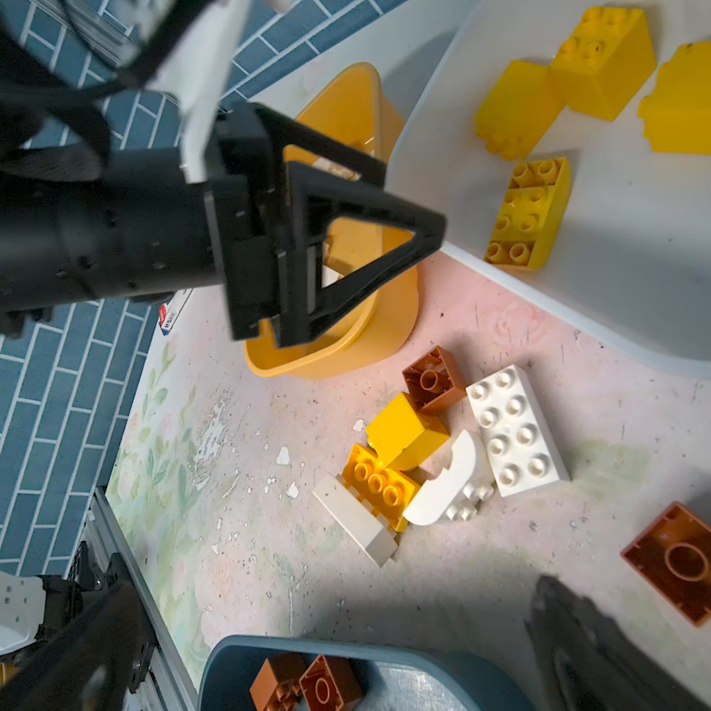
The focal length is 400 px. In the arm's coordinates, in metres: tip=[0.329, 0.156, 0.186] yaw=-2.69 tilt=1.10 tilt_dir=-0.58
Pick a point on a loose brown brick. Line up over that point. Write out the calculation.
Loose brown brick: pixel (691, 560)
Going straight down, the gripper lands at: (562, 574)
Error right in the picture ≈ 0.055 m
Error up in the picture ≈ 0.006 m
Picture right, in the arm's axes = (cos(yaw), sin(yaw)) = (cos(-2.69), sin(-2.69)) = (-0.900, -0.436)
Picture up, in the arm's axes = (-sin(yaw), cos(yaw)) = (0.436, -0.900)
Move = error right · picture right + error up · picture up = 0.055 · (-0.900, -0.436) + 0.006 · (0.436, -0.900) = (-0.047, -0.029) m
Goal = tip + move = (0.329, 0.156) + (-0.047, -0.029) = (0.282, 0.127) m
Distance to move = √((-0.047)² + (-0.029)²) = 0.055 m
Already lined up (within 0.02 m)? 0.055 ≥ 0.02, so no
